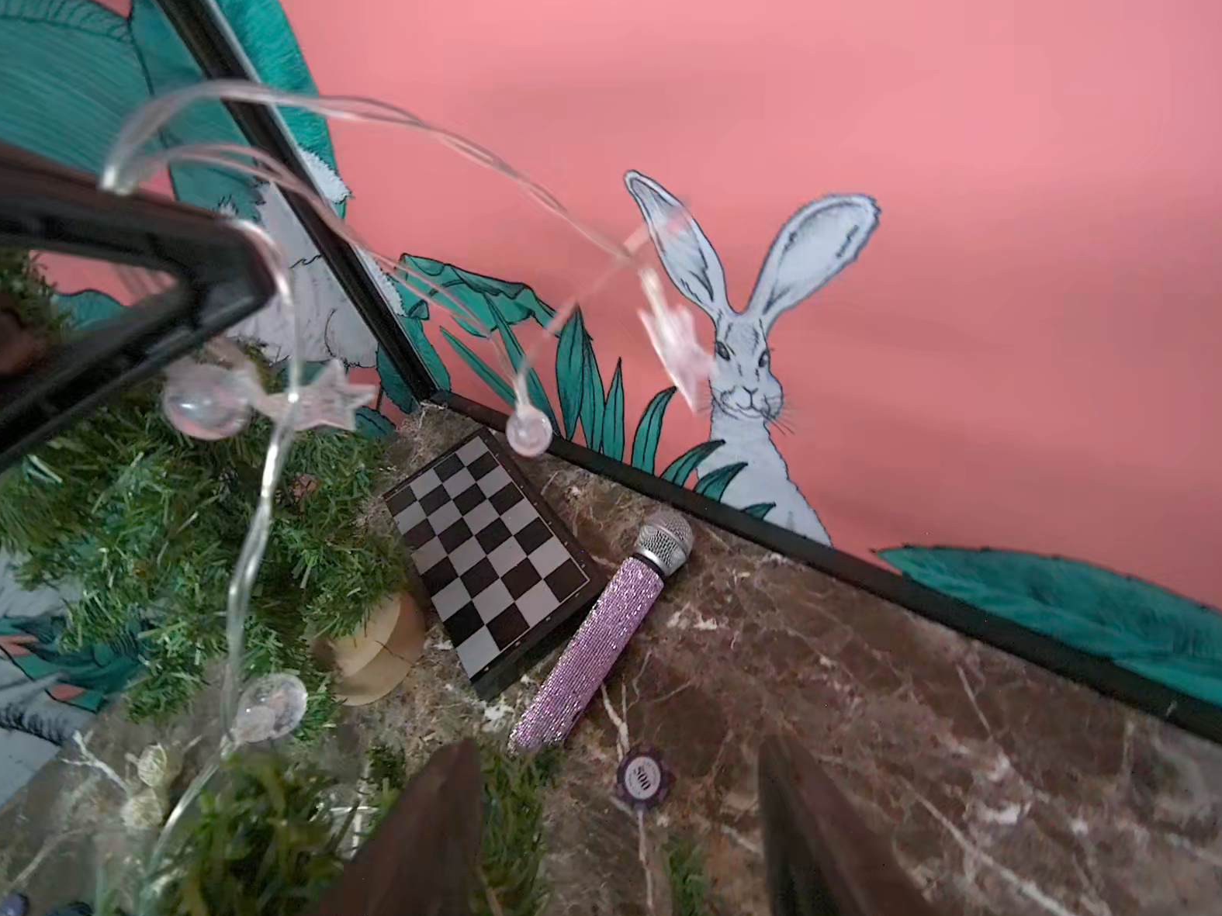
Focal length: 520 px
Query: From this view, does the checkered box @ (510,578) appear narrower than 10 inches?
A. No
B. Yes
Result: B
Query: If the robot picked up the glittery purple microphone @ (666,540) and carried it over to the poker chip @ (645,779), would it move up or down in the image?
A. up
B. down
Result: B
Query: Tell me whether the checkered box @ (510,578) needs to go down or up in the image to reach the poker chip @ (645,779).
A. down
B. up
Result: A
